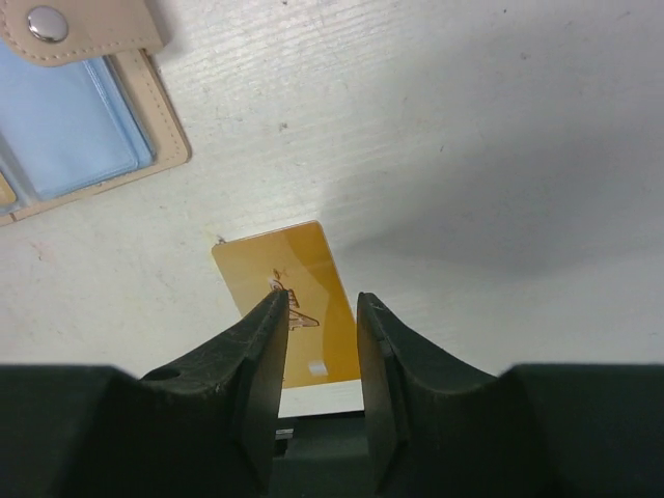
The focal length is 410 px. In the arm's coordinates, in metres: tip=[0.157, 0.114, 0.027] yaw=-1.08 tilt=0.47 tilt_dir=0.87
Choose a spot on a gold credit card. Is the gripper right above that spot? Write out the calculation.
Gold credit card: pixel (292, 259)
Going straight down, the gripper lands at: (336, 261)
Error right in the image: about -0.020 m
Error up in the image: about -0.001 m
Image right, in the arm's axes = (cos(yaw), sin(yaw)) = (cos(-1.08), sin(-1.08)) = (0.471, -0.882)
Image up, in the arm's axes = (-sin(yaw), cos(yaw)) = (0.882, 0.471)
Move = error right * image right + error up * image up = -0.020 * (0.471, -0.882) + (-0.001) * (0.882, 0.471) = (-0.010, 0.017) m
New position = tip + move = (0.157, 0.114) + (-0.010, 0.017) = (0.147, 0.131) m
Distance to move = sqrt((-0.010)^2 + 0.017^2) = 0.01972 m
Lined up (within 0.02 m)? 0.01972 < 0.02, so yes
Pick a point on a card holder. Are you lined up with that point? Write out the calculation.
Card holder: pixel (88, 123)
Going straight down, the gripper lands at: (336, 261)
Error right in the image: about -0.099 m
Error up in the image: about 0.056 m
Image right, in the arm's axes = (cos(yaw), sin(yaw)) = (cos(-1.08), sin(-1.08)) = (0.471, -0.882)
Image up, in the arm's axes = (-sin(yaw), cos(yaw)) = (0.882, 0.471)
Move = error right * image right + error up * image up = -0.099 * (0.471, -0.882) + 0.056 * (0.882, 0.471) = (0.003, 0.114) m
New position = tip + move = (0.157, 0.114) + (0.003, 0.114) = (0.160, 0.228) m
Distance to move = sqrt(0.003^2 + 0.114^2) = 0.114 m
Lined up (within 0.02 m)? 0.114 >= 0.02, so no
